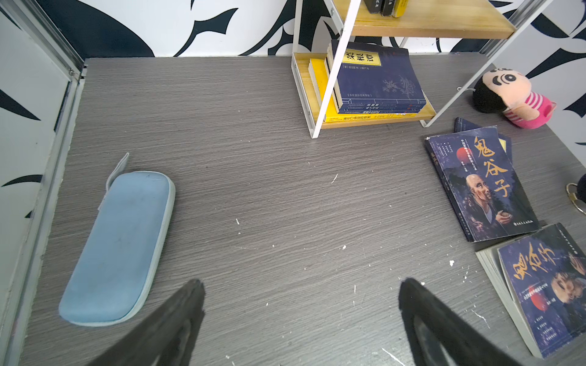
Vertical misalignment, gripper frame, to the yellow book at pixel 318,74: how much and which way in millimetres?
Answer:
72 mm up
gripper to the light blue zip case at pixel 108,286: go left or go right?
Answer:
left
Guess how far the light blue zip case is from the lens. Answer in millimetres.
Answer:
233 mm
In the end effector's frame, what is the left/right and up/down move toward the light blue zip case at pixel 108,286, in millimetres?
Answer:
217 mm left, 123 mm down
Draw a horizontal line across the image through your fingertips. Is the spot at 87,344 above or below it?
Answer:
below
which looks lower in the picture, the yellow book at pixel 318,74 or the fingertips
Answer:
the fingertips
